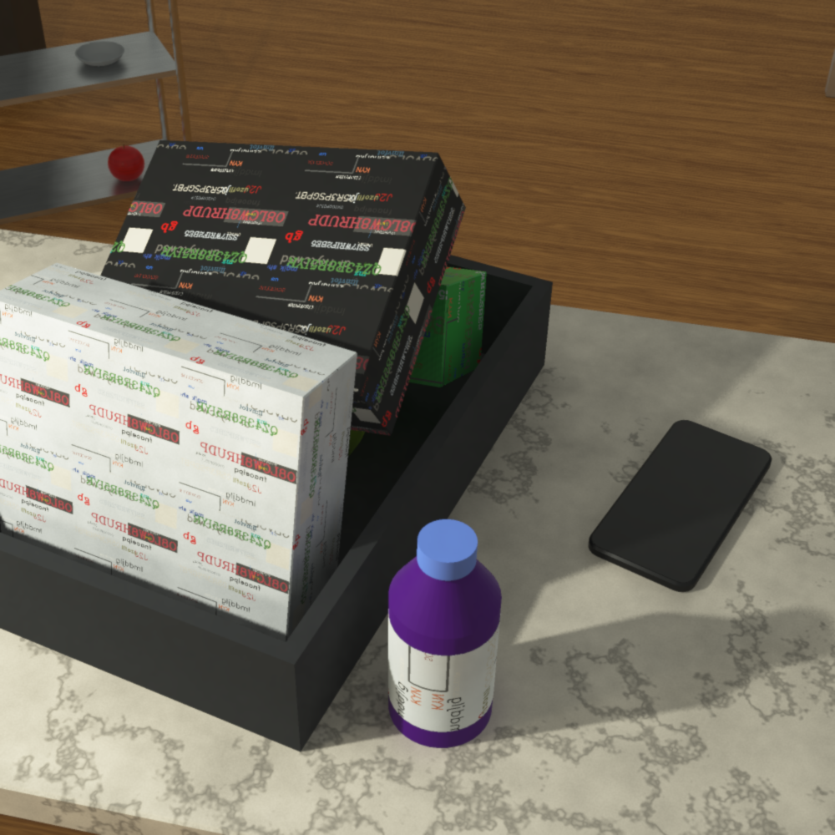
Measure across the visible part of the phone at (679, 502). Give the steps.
True size: about 7.4 cm
Edges: (635, 474), (728, 533)
Apparent size = sqrt((728 - 635)^2 + (533 - 474)^2) = 110 px
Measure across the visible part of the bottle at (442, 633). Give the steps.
True size: about 5.7 cm
Edges: (388, 633), (498, 633)
Apparent size = 498 - 388 = 110 px
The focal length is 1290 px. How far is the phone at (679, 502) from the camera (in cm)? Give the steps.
Depth = focal length * true size / apparent size = 1290 * 7.4 / 110 = 86.8 cm
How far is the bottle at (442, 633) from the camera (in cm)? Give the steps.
Depth = focal length * true size / apparent size = 1290 * 5.7 / 110 = 66.8 cm
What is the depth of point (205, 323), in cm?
71.6
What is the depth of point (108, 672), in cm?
74.4
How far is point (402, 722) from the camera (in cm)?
70.9
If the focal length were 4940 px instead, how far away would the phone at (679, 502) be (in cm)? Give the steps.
Depth = focal length * true size / apparent size = 4940 * 7.4 / 110 = 332.3 cm
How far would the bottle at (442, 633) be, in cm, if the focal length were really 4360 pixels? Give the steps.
Depth = focal length * true size / apparent size = 4360 * 5.7 / 110 = 225.9 cm
